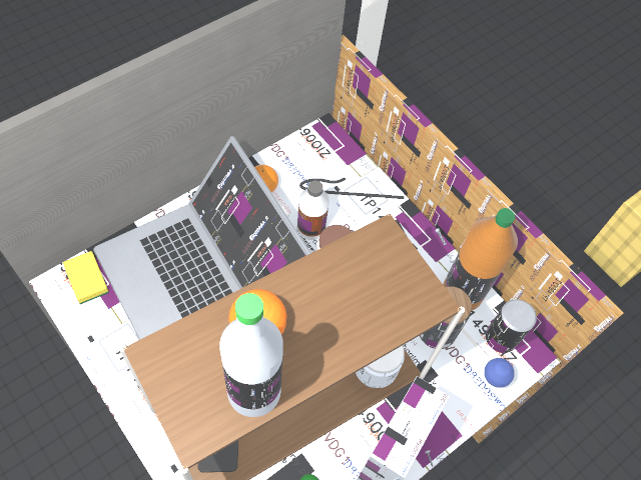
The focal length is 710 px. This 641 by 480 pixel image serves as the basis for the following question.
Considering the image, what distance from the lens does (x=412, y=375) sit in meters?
1.376

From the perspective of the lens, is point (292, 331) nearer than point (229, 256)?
Yes

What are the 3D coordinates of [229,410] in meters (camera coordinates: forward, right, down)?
(1.001, -0.127, 0.240)

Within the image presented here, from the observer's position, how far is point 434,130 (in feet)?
4.620

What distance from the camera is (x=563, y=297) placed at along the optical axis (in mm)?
1327

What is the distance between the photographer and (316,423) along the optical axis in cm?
131.9

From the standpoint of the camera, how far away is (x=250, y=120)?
1.503 meters

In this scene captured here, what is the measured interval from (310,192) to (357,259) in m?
0.296

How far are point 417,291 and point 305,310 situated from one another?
6.97 inches

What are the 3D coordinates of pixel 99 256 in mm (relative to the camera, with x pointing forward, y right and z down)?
(1454, -451, 34)

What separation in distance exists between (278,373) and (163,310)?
57.0 cm

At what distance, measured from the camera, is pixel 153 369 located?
3.355 ft

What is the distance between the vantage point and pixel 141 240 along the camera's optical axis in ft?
4.844

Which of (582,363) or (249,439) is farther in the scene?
(582,363)

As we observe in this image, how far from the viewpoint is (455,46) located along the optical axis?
9.157ft

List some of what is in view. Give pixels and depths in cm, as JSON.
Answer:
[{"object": "can", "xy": [511, 326], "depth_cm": 131.8}, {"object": "laptop", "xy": [201, 247], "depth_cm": 147.8}, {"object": "sponge", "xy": [85, 277], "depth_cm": 141.5}, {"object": "bottle", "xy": [312, 211], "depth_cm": 141.8}]

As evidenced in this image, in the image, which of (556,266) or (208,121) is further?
(208,121)

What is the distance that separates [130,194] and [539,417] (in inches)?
53.68
